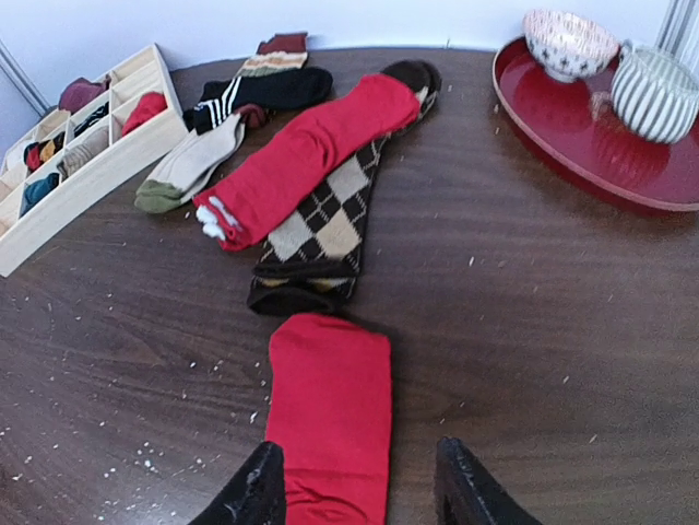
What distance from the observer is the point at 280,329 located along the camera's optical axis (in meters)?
0.25

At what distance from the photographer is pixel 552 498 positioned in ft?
0.60

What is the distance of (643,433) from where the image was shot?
188 millimetres

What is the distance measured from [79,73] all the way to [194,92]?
1.175 feet

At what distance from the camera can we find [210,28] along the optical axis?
0.46 m

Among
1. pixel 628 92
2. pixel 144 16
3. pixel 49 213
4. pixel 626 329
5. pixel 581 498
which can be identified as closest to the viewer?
pixel 581 498

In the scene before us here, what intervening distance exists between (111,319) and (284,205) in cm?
19.8

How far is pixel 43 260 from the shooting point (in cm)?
35.0

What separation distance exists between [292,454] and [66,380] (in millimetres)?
243

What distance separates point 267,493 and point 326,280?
0.676ft

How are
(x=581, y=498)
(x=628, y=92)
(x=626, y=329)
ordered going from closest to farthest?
(x=581, y=498) < (x=626, y=329) < (x=628, y=92)

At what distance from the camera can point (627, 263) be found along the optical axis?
25.1 centimetres

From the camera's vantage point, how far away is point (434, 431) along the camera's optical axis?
219 mm

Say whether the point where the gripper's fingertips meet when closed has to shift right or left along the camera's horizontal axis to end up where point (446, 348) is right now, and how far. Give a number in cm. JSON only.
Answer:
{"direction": "right", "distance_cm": 6.1}

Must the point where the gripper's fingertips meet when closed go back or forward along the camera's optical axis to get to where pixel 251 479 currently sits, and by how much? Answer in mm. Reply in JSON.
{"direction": "back", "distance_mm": 22}

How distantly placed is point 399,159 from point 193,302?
0.22 metres

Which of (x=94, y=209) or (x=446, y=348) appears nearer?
(x=446, y=348)

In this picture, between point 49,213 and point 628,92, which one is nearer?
point 628,92

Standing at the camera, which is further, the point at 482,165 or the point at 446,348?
the point at 482,165

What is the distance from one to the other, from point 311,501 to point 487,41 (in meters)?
0.54

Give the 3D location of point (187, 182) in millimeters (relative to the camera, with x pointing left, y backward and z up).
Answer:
(163, -333, 75)

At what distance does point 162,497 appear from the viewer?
214 mm

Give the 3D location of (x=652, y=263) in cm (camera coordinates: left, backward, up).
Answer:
(-25.4, -24.6, -0.3)

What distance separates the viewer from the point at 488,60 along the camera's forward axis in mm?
401

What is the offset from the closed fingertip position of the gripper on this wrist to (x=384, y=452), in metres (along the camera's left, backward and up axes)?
(-0.017, -0.114, -0.063)

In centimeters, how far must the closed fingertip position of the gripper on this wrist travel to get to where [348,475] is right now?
13.6

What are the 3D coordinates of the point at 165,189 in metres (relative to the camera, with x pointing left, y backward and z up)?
(0.182, -0.322, 0.067)
